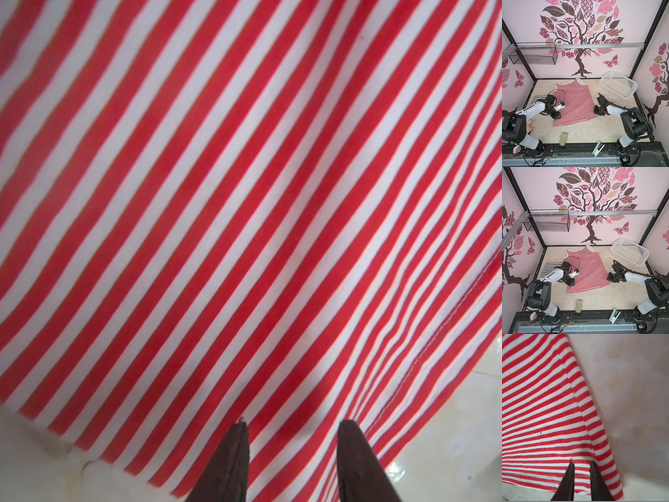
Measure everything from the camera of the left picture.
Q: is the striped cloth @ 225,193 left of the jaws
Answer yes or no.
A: yes
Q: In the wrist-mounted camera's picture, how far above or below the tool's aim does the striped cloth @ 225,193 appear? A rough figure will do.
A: up 6 cm
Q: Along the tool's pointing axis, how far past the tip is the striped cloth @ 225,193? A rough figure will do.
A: 4 cm
